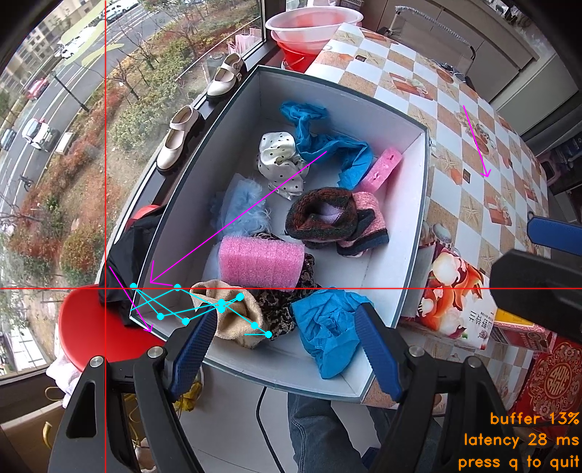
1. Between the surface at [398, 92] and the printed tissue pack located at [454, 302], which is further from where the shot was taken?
surface at [398, 92]
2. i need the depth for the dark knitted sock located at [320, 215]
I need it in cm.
20.3
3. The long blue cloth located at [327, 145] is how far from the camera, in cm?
23.6
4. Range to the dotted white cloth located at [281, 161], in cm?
21.3
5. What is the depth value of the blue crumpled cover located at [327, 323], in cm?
18.9
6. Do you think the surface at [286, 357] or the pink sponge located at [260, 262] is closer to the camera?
pink sponge located at [260, 262]
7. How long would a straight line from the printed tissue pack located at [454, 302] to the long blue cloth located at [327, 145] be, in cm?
23.0
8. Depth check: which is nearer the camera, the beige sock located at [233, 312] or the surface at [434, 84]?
beige sock located at [233, 312]
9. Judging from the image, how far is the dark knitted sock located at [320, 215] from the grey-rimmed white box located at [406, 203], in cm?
9.3
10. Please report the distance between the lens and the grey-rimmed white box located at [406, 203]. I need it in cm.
20.1
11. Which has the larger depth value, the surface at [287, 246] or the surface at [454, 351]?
surface at [454, 351]
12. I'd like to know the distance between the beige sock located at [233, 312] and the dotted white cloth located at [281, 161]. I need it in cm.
15.1
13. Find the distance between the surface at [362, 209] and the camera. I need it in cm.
20.9
